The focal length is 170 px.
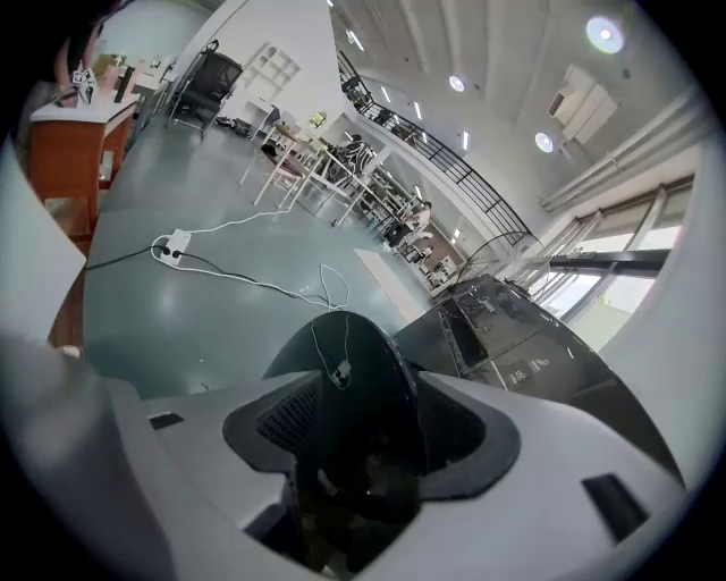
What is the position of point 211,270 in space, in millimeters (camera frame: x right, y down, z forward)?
(-772, -92, 694)

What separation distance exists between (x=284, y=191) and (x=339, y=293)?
1.701 metres

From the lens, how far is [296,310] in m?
1.007

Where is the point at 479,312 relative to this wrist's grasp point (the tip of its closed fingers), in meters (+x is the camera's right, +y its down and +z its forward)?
(0.197, -0.014, 0.148)

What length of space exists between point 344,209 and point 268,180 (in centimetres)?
298.4

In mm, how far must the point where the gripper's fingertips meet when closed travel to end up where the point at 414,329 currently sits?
290

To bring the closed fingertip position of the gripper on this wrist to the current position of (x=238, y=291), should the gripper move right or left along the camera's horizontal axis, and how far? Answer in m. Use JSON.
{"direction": "left", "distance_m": 0.640}

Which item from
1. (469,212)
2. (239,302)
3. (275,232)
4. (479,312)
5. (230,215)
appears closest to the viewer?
(479,312)

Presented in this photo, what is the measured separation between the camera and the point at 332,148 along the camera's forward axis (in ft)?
5.300

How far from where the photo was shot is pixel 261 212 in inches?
52.70

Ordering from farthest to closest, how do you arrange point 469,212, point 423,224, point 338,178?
1. point 469,212
2. point 423,224
3. point 338,178

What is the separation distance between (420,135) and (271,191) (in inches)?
250.20

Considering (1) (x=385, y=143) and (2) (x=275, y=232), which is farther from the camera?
(1) (x=385, y=143)

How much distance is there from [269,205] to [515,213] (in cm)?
635.9

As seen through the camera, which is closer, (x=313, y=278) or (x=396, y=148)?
(x=313, y=278)

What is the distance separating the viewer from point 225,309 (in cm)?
65.7

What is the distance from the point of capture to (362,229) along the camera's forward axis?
12.822 ft

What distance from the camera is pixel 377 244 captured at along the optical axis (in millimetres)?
4071

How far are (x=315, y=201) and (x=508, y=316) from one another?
3130 millimetres

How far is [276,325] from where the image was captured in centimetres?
83.1

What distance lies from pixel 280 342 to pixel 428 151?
710.8 cm

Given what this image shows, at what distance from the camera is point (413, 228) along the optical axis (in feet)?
13.834

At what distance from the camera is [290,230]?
60.09 inches

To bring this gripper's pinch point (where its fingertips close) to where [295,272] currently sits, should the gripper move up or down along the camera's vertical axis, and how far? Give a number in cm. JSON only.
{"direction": "up", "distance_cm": 17.1}

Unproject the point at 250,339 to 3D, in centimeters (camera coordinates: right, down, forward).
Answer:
(-51.7, 23.0, 67.4)

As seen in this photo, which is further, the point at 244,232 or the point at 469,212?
the point at 469,212

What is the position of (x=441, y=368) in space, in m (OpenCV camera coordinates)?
(0.113, 0.117, 0.228)
